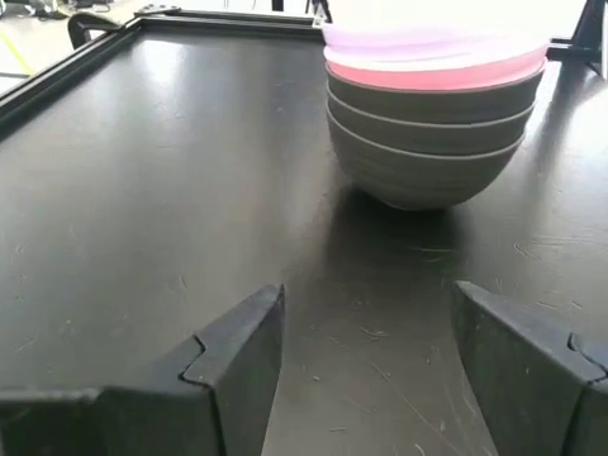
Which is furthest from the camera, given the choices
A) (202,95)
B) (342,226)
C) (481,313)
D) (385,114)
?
(202,95)

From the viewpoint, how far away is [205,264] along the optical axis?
0.29 metres

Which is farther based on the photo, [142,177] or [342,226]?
[142,177]

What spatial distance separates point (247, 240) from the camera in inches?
12.29

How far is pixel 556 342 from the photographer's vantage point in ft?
0.22

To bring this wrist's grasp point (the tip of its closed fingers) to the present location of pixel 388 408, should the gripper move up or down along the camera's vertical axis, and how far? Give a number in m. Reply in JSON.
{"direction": "down", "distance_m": 0.075}

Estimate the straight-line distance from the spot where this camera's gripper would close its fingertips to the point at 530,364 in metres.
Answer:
0.05

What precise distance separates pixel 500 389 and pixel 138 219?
1.003 ft

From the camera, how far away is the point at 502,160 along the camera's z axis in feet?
0.84

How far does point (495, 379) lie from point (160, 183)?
339 mm

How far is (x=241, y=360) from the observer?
0.234 ft

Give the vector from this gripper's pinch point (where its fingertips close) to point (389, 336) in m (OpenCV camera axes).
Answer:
(0.034, 0.046, 0.137)

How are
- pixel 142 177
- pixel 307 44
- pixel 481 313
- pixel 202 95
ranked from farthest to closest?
pixel 307 44, pixel 202 95, pixel 142 177, pixel 481 313

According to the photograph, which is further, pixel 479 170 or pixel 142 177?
pixel 142 177

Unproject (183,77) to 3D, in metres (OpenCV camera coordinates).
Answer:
(-0.158, -0.197, 0.551)

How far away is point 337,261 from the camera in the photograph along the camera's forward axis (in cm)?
29.4

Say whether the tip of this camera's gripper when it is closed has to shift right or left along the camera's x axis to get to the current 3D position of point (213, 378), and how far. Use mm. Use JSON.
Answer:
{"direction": "left", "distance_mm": 31}

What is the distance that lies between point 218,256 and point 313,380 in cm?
11.8

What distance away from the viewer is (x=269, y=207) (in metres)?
0.34

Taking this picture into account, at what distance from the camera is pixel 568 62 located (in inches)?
25.02

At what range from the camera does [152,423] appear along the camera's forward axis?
0.04m

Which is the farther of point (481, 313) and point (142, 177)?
point (142, 177)

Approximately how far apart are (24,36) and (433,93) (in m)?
4.24

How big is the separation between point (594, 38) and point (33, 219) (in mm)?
789

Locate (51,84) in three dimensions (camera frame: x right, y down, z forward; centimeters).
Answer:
(-30.2, -17.3, 51.2)

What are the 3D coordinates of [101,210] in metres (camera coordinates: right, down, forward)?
(-0.161, -0.014, 0.339)

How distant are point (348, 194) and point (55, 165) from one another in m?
0.27
